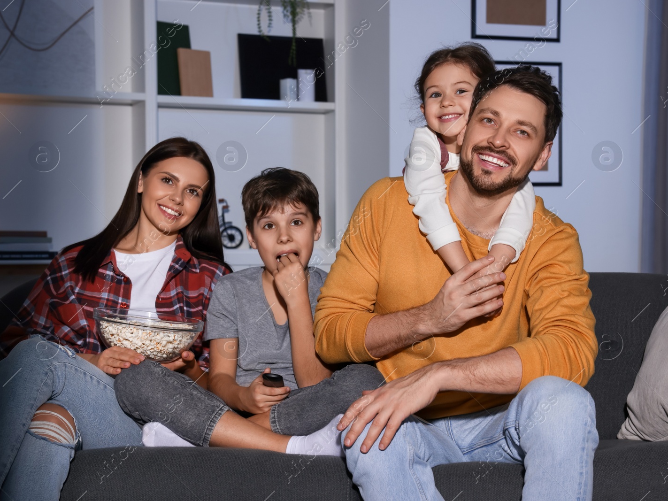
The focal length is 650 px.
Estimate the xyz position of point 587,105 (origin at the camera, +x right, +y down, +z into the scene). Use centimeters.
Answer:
(123, -70, 316)

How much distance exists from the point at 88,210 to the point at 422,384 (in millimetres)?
2452

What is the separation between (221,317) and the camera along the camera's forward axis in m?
1.73

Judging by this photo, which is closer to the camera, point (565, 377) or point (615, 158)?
point (565, 377)

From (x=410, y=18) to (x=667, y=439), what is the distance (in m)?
2.04

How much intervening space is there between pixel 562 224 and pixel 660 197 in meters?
1.92

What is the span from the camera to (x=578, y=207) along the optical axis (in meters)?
3.18

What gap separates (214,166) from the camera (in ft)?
10.8

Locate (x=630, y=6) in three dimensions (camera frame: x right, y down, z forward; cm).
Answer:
(146, -120, 320)

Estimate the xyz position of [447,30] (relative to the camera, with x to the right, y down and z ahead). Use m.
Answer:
(0.51, -1.00, 2.94)

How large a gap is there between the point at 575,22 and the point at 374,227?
213cm

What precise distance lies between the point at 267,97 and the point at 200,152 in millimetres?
1458

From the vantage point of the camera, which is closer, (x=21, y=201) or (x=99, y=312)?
(x=99, y=312)

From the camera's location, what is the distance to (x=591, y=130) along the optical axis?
10.4ft

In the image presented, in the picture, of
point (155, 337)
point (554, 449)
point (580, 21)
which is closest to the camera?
point (554, 449)

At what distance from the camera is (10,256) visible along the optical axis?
2938mm

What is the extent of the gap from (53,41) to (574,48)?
251 cm

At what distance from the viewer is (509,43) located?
3.00 meters

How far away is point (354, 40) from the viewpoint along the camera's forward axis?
325 cm

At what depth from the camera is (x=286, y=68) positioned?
3.32 metres

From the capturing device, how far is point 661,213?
3.14m

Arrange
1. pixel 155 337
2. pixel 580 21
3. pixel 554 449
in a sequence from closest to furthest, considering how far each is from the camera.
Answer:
1. pixel 554 449
2. pixel 155 337
3. pixel 580 21

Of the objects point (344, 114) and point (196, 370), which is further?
point (344, 114)
